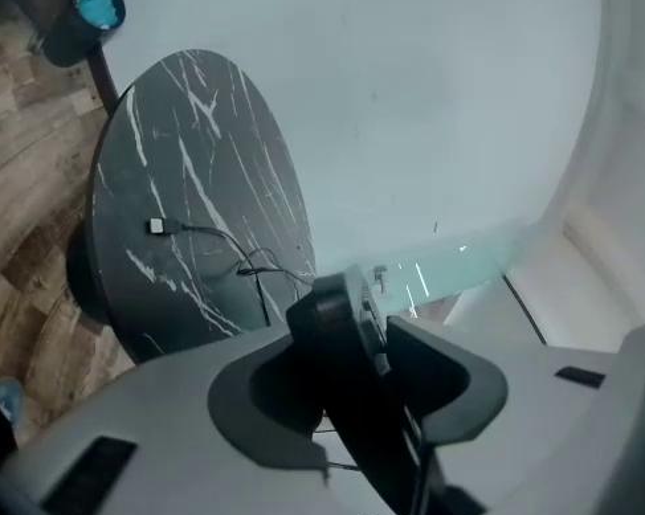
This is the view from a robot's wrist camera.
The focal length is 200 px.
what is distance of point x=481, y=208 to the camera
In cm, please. 86.7 cm
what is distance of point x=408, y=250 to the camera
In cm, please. 108.7 cm
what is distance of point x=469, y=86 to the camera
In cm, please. 44.7 cm
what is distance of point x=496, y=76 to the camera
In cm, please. 38.8 cm
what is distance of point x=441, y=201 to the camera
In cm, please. 84.2 cm
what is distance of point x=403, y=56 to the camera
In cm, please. 41.7 cm
